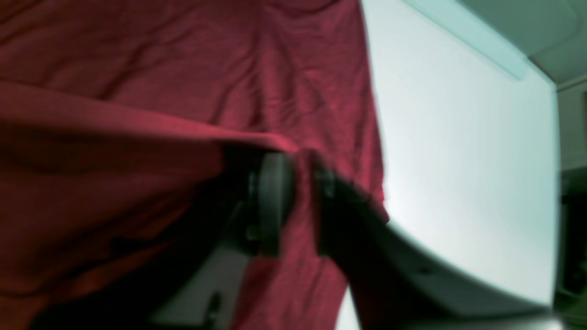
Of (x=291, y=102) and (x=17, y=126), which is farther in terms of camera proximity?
(x=291, y=102)

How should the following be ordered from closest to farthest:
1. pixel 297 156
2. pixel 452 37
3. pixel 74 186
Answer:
pixel 74 186 < pixel 297 156 < pixel 452 37

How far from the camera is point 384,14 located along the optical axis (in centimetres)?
30.7

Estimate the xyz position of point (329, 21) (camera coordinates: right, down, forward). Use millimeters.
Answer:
(37, -154, 268)

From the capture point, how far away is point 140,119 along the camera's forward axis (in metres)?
0.159

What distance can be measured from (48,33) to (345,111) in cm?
23.5

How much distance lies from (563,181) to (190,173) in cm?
57.0

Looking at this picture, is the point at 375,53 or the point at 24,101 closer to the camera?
the point at 24,101

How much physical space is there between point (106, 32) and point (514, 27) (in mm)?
547

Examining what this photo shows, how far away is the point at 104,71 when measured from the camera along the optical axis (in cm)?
17.7

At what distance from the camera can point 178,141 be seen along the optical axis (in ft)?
0.535

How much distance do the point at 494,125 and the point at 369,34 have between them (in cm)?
23.5

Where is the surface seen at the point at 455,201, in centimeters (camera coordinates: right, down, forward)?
(19.3, 4.3, 30.1)

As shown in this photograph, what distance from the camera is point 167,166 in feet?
0.526

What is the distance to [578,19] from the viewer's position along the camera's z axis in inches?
14.16

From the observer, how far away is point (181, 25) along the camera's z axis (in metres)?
0.204

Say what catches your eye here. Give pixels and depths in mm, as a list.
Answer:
- T-shirt (137, 68): 186 mm

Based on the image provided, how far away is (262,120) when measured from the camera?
0.215 meters
